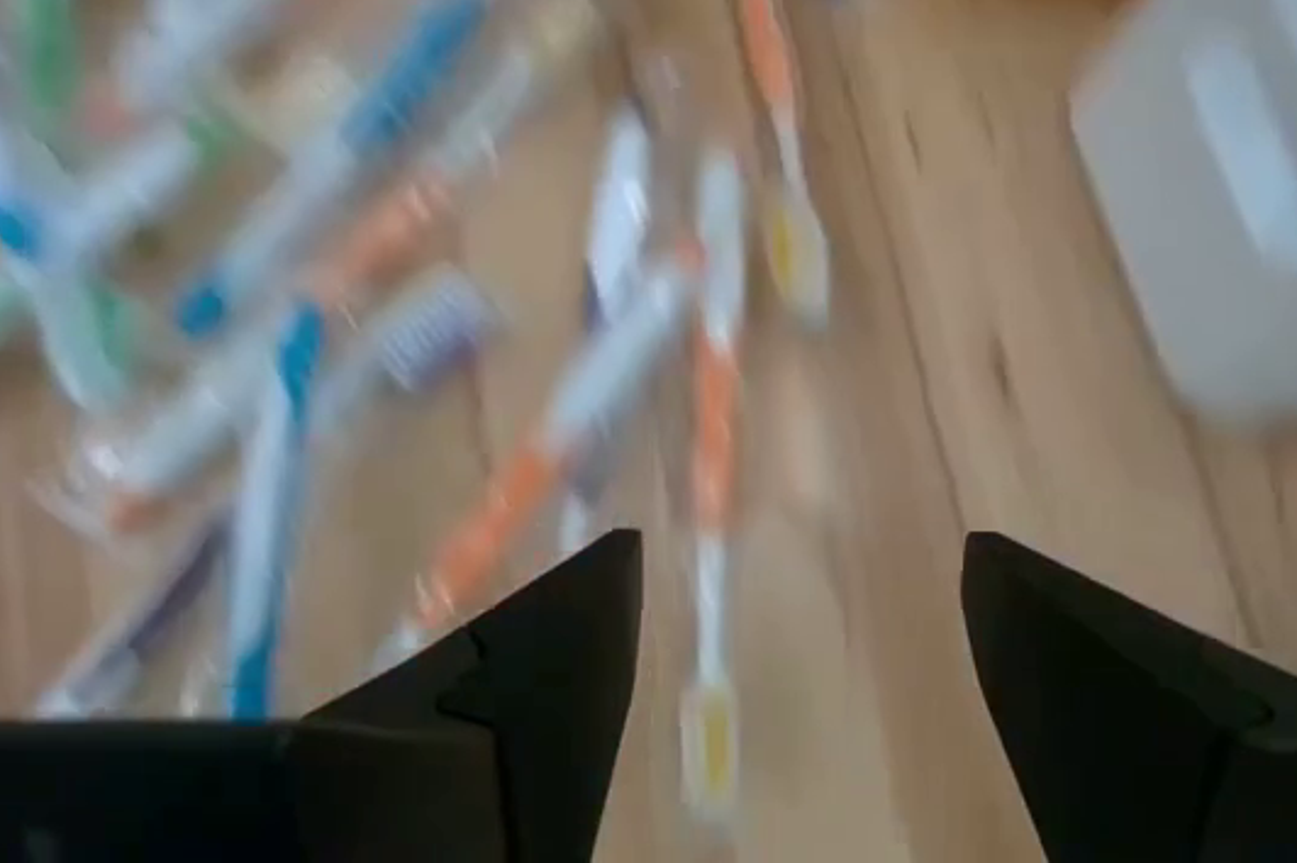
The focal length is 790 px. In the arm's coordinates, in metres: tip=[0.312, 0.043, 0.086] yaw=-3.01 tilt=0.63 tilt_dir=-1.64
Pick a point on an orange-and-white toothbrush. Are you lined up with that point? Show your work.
Orange-and-white toothbrush: at (710, 705)
Spot straight below the gripper: (715, 596)
Error right in the image ~ -0.002 m
Error up in the image ~ -0.027 m
Image right, in the arm's axes = (cos(yaw), sin(yaw)) = (cos(-3.01), sin(-3.01)) = (-0.991, -0.131)
Image up, in the arm's axes = (-sin(yaw), cos(yaw)) = (0.131, -0.991)
Move = error right * image right + error up * image up = -0.002 * (-0.991, -0.131) + (-0.027) * (0.131, -0.991) = (-0.002, 0.027) m
Goal = tip + move = (0.312, 0.043) + (-0.002, 0.027) = (0.310, 0.070) m
Length of the move = sqrt((-0.002)**2 + 0.027**2) = 0.027 m
Lined up (within 0.02 m)? 0.027 >= 0.02, so no
